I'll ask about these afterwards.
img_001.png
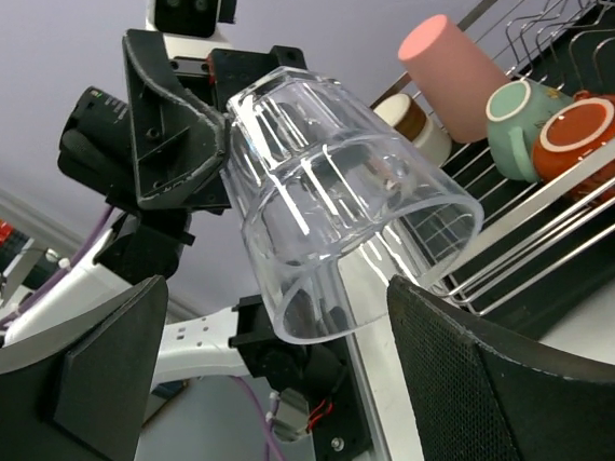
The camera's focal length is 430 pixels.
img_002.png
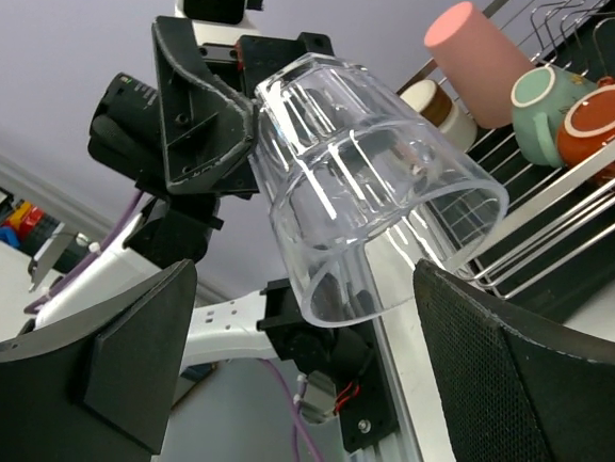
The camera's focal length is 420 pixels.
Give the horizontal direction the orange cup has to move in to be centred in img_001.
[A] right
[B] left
B
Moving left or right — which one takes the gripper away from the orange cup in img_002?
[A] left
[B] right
A
